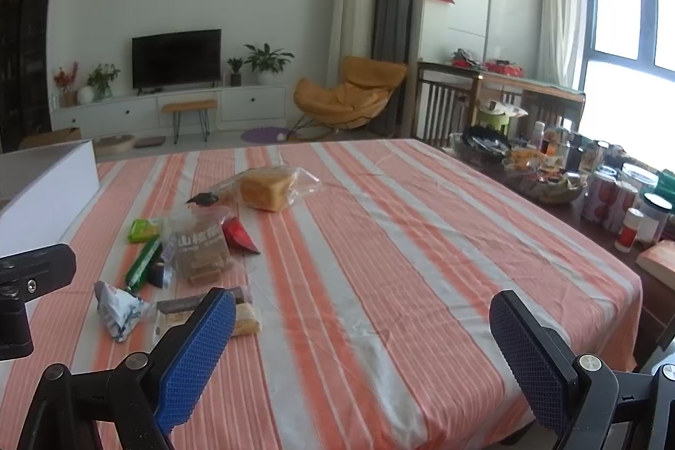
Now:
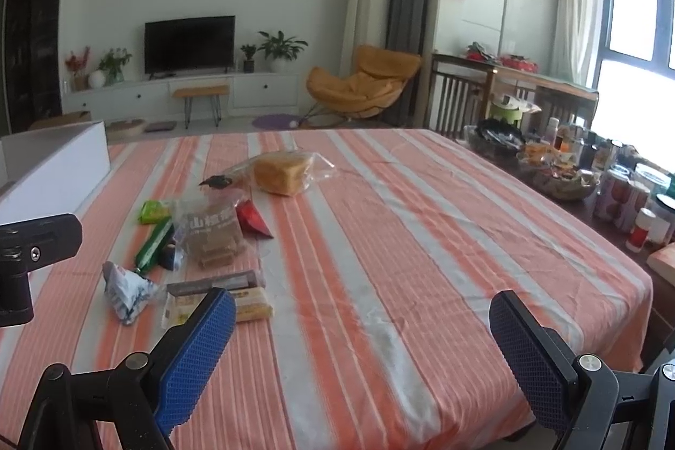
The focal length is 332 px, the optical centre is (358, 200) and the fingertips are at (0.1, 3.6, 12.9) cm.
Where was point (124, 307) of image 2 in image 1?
[116, 325]
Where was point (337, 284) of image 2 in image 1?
[323, 298]
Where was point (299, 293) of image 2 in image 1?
[285, 308]
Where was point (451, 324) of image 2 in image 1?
[437, 334]
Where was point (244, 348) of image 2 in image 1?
[233, 363]
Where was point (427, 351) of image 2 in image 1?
[413, 362]
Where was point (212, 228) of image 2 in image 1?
[200, 246]
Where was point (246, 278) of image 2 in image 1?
[233, 295]
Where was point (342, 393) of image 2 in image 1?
[329, 404]
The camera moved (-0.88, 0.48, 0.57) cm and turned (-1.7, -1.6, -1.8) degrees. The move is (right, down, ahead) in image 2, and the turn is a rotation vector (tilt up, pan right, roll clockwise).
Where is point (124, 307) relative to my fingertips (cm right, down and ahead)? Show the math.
Same point in image 1: (116, 325)
Lens distortion: too large to triangulate
Estimated depth: about 23.1 cm
Right of the camera: about -20.9 cm
Down from the camera: about 9.7 cm
Offset = (right, down, depth) - fingertips = (-20.9, 9.7, 23.1) - (0.1, 3.6, 12.9) = (-21.0, 6.1, 10.2) cm
Between the fingers? no
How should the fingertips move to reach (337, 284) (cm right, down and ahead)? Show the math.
Same point in image 1: (323, 298)
Lens distortion: small
Without the rotation = (323, 298) rotated by (1.7, 1.6, 1.8) degrees = (330, 286)
Disparity in x = 330 - 337 = -7 px, too small to triangulate
Estimated depth: about 32.0 cm
Right of the camera: about -2.1 cm
Down from the camera: about 8.4 cm
Offset = (right, down, depth) - fingertips = (-2.1, 8.4, 32.0) - (0.1, 3.6, 12.9) = (-2.2, 4.8, 19.1) cm
Between the fingers? no
